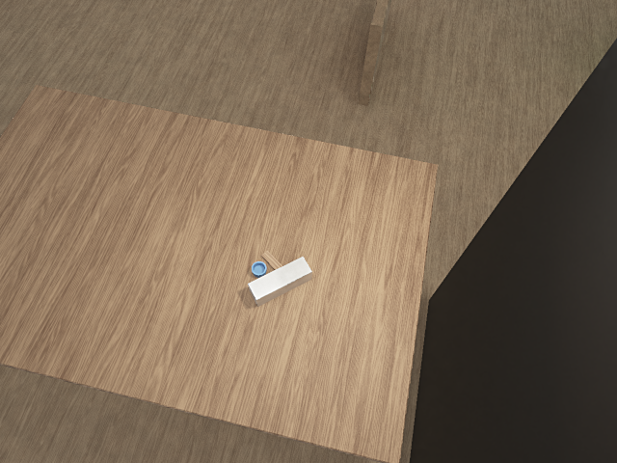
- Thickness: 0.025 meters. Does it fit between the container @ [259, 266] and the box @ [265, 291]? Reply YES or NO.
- NO
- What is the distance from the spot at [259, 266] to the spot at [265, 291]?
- about 0.087 meters
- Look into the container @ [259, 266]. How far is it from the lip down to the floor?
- about 0.014 meters
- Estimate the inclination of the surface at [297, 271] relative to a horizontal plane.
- about 1°
